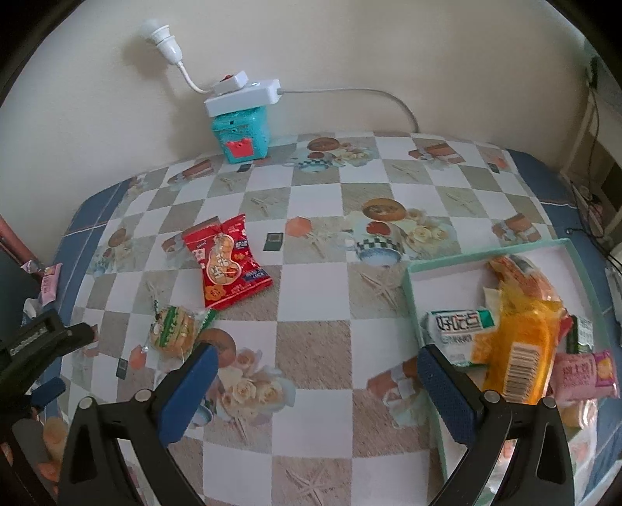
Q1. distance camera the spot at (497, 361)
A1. approximately 12.1 centimeters

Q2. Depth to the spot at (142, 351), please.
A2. approximately 20.5 centimeters

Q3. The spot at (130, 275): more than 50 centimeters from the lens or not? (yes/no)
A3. no

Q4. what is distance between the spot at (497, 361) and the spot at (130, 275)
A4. approximately 40.9 centimeters

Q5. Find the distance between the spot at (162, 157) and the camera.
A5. approximately 38.5 centimeters

